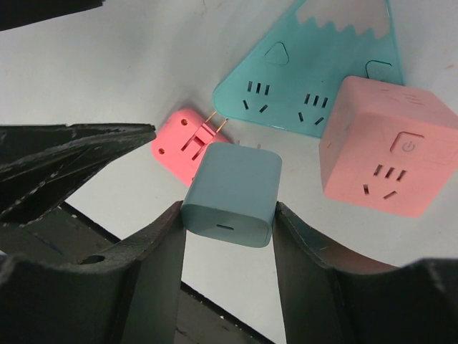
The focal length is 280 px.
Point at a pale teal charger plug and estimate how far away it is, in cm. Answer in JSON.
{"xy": [232, 193], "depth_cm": 12.6}
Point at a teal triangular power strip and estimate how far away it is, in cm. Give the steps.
Location: (322, 64)
Endpoints: (234, 68), (401, 68)
Span in the image = 401 − 234 = 167 px
Actual span ≈ 10.8 cm
Distance from the camera = focal length × actual span / span in the image = 280 × 10.8 / 167 = 18.1 cm
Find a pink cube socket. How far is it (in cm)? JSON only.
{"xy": [390, 147], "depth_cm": 14.4}
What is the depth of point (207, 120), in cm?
24.7
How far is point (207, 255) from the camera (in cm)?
30.9
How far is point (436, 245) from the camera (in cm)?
25.7
